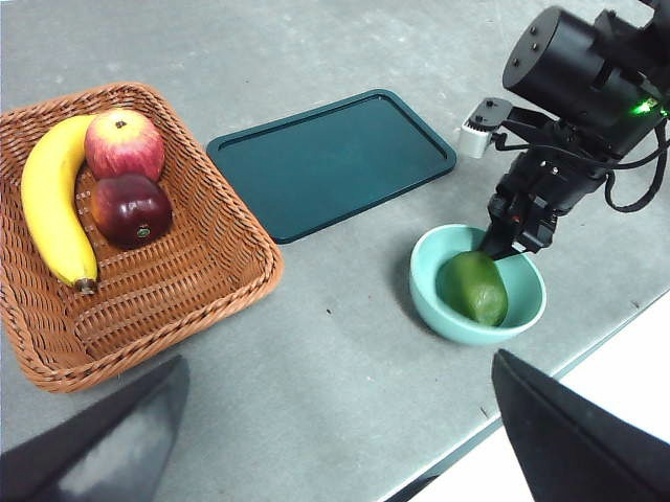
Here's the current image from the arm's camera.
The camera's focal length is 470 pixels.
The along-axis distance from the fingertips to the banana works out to twenty-nine centimetres.
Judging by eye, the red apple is forty-two centimetres from the camera.
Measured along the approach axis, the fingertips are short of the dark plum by twenty-eight centimetres.
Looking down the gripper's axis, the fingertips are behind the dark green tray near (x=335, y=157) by forty-four centimetres.
